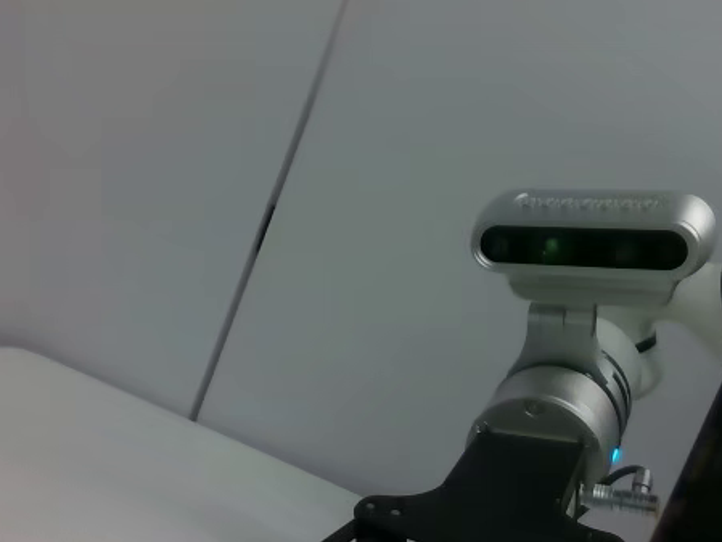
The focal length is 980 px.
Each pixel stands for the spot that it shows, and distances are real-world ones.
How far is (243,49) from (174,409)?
0.325m

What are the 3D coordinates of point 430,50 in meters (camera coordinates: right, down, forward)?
(0.057, -0.184, 0.831)

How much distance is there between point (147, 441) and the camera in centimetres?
76.1

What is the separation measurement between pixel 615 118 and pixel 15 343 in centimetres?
56.3

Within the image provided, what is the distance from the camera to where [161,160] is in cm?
86.9

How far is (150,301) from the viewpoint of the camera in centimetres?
87.5

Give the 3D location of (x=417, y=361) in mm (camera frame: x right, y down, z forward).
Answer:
(48, 77, 842)

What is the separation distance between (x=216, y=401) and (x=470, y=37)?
15.02 inches

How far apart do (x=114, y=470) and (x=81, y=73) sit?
0.384 meters

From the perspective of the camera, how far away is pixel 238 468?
2.579 feet

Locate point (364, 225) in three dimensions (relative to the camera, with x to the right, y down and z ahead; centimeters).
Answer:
(0.3, -3.9, 84.5)

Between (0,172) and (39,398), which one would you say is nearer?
(39,398)

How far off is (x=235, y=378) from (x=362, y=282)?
144mm

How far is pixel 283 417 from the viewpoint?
0.861 m

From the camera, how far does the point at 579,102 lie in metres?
0.815

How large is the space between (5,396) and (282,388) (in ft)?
0.779

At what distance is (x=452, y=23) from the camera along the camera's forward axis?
0.828 metres

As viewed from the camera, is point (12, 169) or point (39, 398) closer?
point (39, 398)

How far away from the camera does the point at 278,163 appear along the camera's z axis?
0.854 meters

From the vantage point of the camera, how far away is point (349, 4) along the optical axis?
840 millimetres
